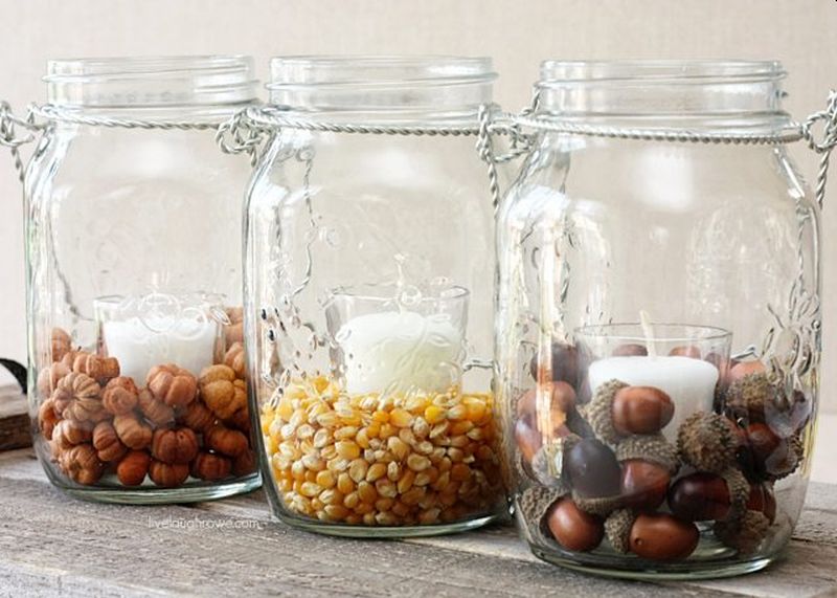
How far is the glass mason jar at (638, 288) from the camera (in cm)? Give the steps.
Endpoints: (651, 61), (651, 580)
Actual span ≈ 15.8 cm
Apparent span = 580 − 61 = 519 px
Focal length ≈ 2630 px
Depth = focal length × actual span / apparent span = 2630 × 15.8 / 519 = 80.1 cm
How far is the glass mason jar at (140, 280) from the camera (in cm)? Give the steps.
Endpoints: (137, 58), (143, 504)
Actual span ≈ 15.6 cm
Apparent span = √((143 − 137)² + (504 − 58)²) = 446 px
Depth = focal length × actual span / apparent span = 2630 × 15.6 / 446 = 92.0 cm
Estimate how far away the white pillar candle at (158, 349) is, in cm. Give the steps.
Endpoints: (104, 346), (216, 346)
Actual span ≈ 3.9 cm
Apparent span = 216 − 104 = 112 px
Depth = focal length × actual span / apparent span = 2630 × 3.9 / 112 = 91.6 cm
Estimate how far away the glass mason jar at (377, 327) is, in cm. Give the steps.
Endpoints: (365, 56), (380, 538)
Actual span ≈ 15.7 cm
Apparent span = √((380 − 365)² + (538 − 56)²) = 482 px
Depth = focal length × actual span / apparent span = 2630 × 15.7 / 482 = 85.7 cm
